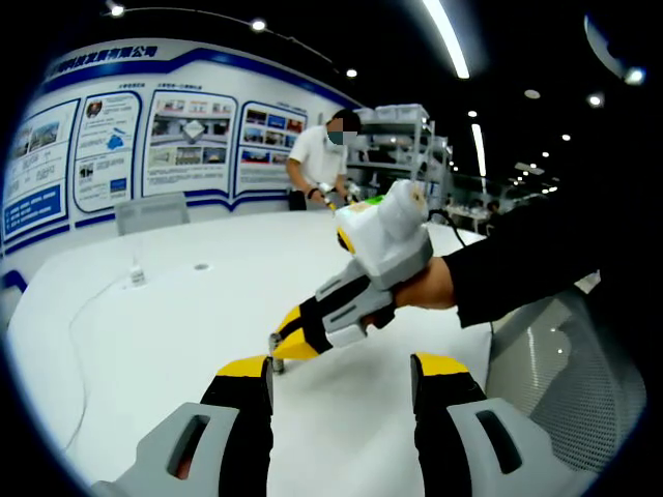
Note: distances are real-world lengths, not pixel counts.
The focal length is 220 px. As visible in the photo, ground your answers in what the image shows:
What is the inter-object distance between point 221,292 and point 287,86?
2.771 metres

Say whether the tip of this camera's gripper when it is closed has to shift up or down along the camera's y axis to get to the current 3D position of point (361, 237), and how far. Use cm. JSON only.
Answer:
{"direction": "up", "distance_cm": 7.1}

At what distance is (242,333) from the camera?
0.923 ft

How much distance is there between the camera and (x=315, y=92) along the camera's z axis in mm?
2420

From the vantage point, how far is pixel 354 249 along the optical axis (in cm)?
17.8

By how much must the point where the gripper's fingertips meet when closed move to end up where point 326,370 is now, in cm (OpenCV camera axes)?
(-1.7, 8.3, 12.6)

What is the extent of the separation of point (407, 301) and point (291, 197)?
160.7 centimetres

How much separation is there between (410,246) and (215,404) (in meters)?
0.160

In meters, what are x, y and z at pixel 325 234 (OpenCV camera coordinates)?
(-0.049, -0.080, 0.888)

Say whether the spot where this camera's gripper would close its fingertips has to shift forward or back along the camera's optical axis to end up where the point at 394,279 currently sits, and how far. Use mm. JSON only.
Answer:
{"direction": "forward", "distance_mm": 56}

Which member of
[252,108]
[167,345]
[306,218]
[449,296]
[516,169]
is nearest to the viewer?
[449,296]

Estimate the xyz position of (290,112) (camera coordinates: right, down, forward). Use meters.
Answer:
(-0.592, -1.777, 2.291)

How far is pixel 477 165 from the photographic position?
12.984ft

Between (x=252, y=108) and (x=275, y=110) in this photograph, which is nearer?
(x=252, y=108)

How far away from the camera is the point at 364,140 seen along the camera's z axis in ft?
10.101

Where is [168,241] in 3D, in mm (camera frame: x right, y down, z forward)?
(-603, -45, 610)

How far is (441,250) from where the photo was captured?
2.757 ft

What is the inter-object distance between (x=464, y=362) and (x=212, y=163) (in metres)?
2.405

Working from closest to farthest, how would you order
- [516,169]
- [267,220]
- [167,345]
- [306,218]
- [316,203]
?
[167,345] < [267,220] < [306,218] < [316,203] < [516,169]

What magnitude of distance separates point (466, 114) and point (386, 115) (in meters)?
2.365

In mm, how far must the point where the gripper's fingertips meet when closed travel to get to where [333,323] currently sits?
69

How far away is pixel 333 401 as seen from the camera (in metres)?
0.197

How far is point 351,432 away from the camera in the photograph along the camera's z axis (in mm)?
160

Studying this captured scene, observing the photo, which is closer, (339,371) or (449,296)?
(449,296)

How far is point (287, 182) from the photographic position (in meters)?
2.653

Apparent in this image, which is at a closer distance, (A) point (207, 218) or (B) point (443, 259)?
(B) point (443, 259)

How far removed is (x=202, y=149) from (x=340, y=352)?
7.434 feet
